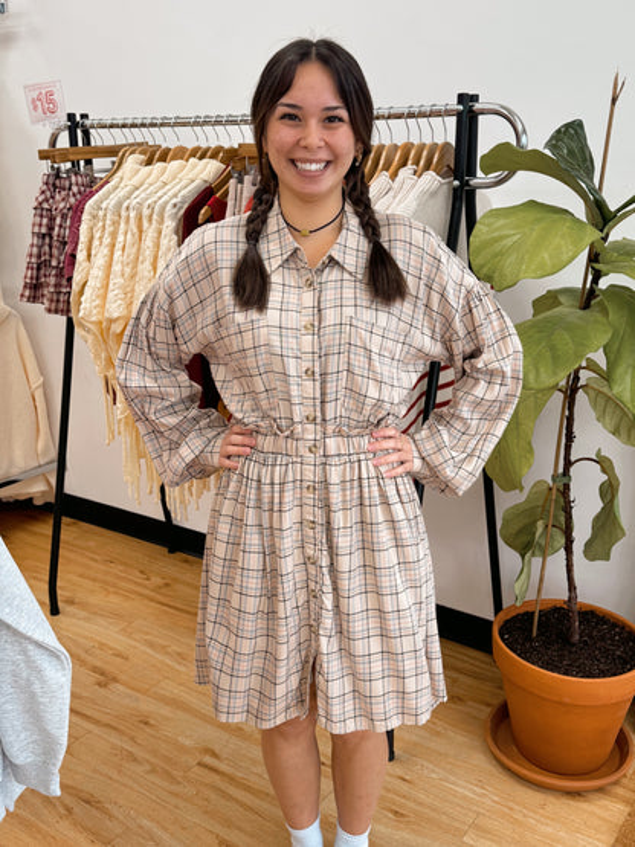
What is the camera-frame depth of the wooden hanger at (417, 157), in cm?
176.2
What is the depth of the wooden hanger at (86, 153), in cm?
216.8
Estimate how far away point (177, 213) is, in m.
1.896
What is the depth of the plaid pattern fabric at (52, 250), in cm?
219.3
